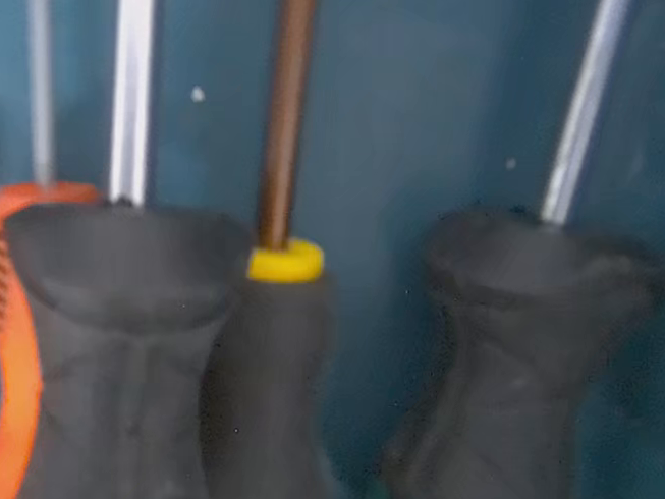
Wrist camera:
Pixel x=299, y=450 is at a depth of 9.7 centimetres.
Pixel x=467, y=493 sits 10.2 centimetres from the camera.
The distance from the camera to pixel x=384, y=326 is 11.6 centimetres.
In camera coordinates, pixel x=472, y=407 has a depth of 10.0 centimetres.
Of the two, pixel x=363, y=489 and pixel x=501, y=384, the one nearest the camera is pixel x=501, y=384.
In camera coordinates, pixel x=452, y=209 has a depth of 11.2 centimetres.
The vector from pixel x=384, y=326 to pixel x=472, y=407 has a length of 2.0 centimetres.
